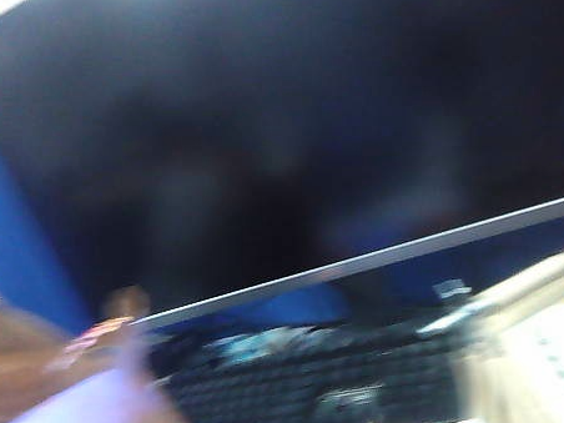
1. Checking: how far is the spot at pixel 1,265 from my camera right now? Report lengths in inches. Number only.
33.5
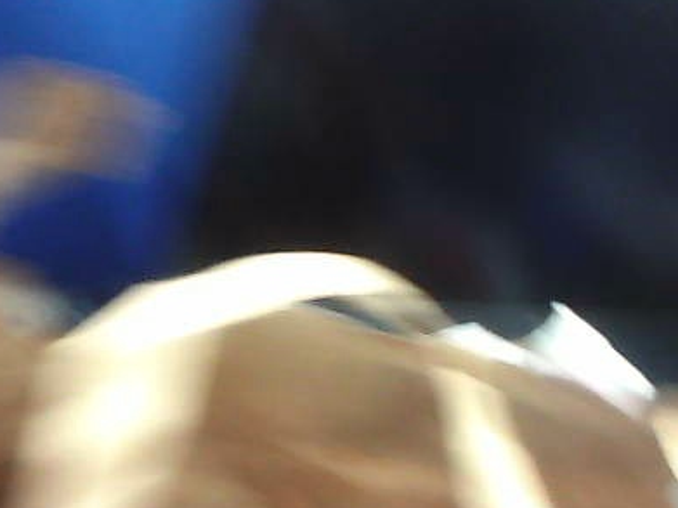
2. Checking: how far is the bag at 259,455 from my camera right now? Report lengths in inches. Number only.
12.4
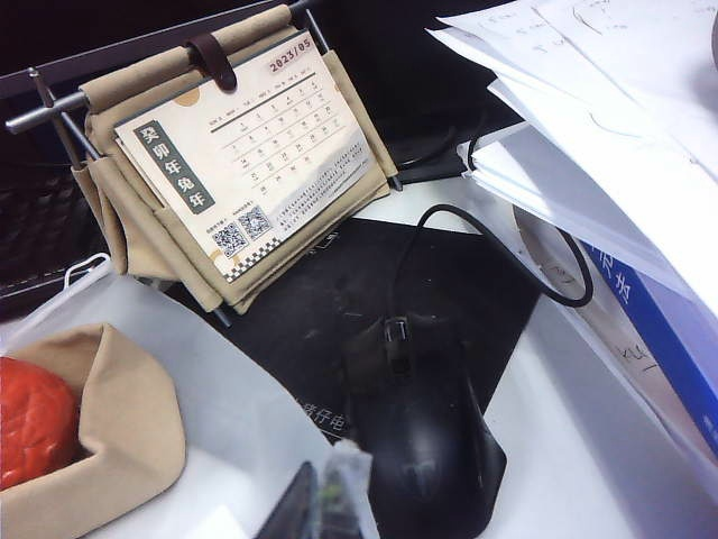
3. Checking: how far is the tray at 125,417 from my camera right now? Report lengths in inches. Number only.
9.5
